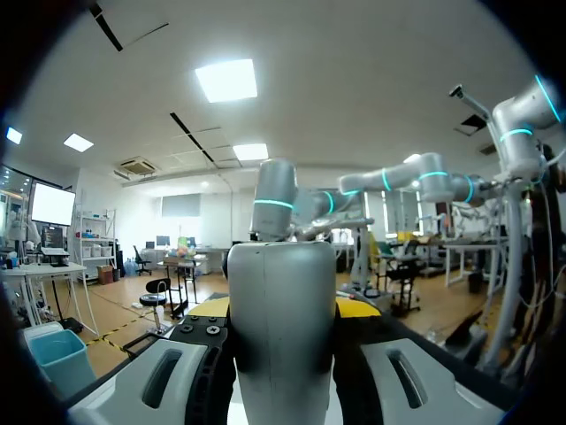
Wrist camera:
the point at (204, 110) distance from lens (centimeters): 196
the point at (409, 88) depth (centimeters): 147
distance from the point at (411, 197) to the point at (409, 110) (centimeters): 316
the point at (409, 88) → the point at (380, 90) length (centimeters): 38
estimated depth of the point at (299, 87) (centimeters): 174
